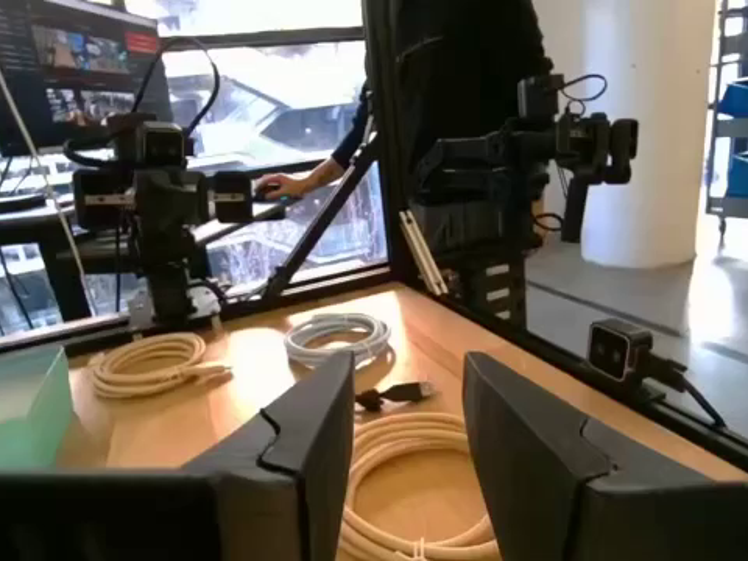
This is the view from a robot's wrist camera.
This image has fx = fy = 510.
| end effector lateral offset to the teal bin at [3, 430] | 28 cm left |
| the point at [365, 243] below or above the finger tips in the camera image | above |
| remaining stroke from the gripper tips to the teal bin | 22 cm |
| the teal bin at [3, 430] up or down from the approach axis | down |
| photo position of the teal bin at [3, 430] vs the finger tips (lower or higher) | lower |
